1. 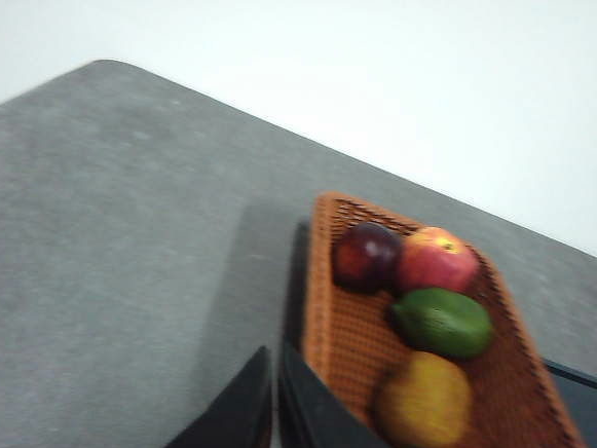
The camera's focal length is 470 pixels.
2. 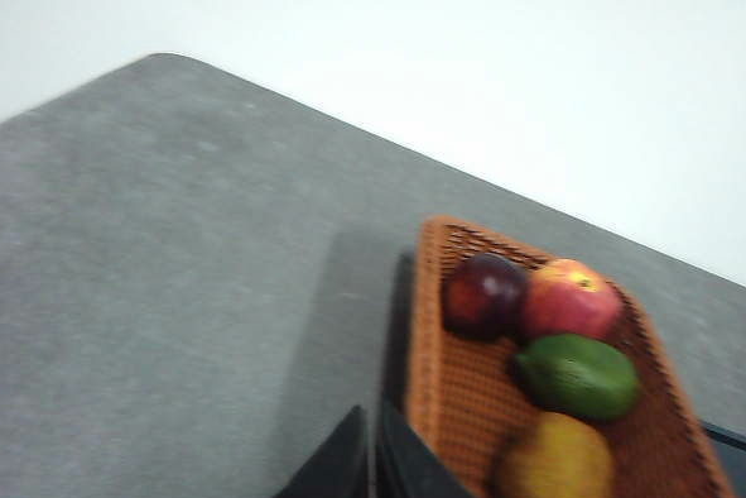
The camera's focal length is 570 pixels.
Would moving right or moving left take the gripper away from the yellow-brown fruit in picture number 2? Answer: left
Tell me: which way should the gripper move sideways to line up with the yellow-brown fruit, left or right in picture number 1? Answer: right
